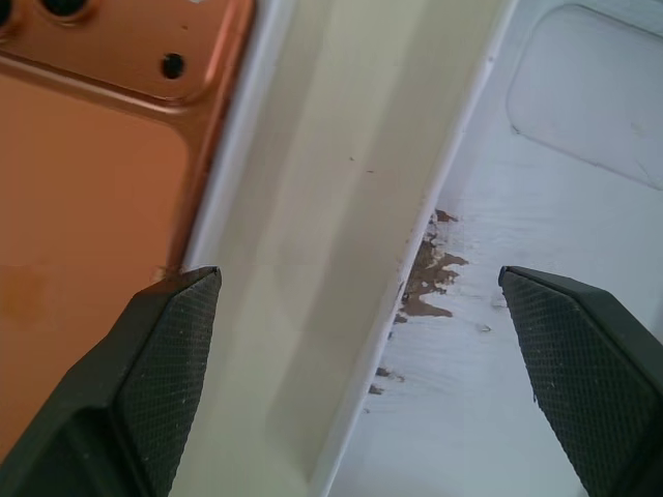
Input: Taking depth into account, what's the distance between the surface at <560, 258> and the surface at <401, 103>? Roughly is fine. Answer in a sentence.
Output: The segment joining the surface at <560, 258> and the surface at <401, 103> has a length of 8 centimeters.
Input: What distance is the surface at <439, 50> from the camera at? Roughly is fine. Answer in a sentence.
Output: Seen from the camera, the surface at <439, 50> lies at a depth of 13 centimeters.
Input: the depth at the surface at <520, 89>? Roughly is fine. Tell me briefly.
Output: The depth of the surface at <520, 89> is 13 centimeters.
Input: What's the depth of the surface at <401, 103> in this frame? Roughly is fine. Use a full sentence.
Output: The distance from the camera to the surface at <401, 103> comes out to 14 centimeters.
